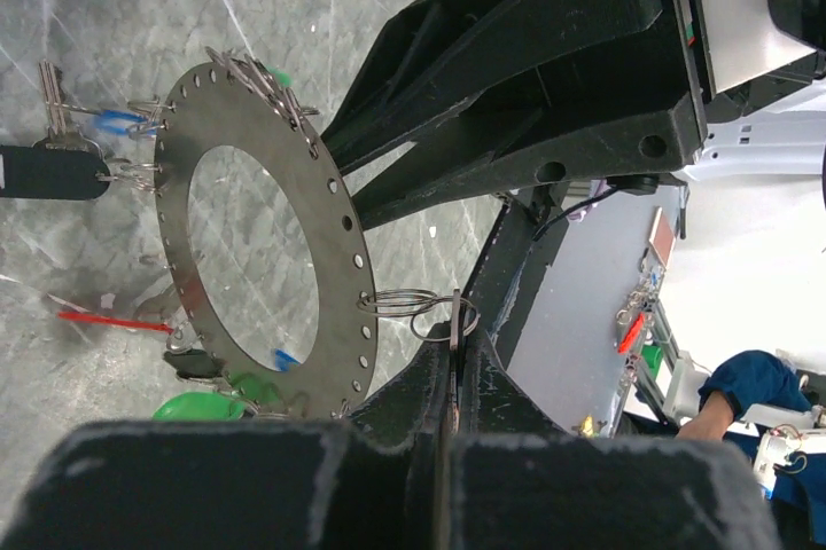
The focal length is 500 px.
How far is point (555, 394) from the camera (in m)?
0.69
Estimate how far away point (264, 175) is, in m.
0.31
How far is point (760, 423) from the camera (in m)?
1.04
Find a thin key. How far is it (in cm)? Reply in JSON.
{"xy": [65, 138], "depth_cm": 22.7}
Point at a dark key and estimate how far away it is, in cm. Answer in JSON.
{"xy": [52, 174], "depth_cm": 21.4}
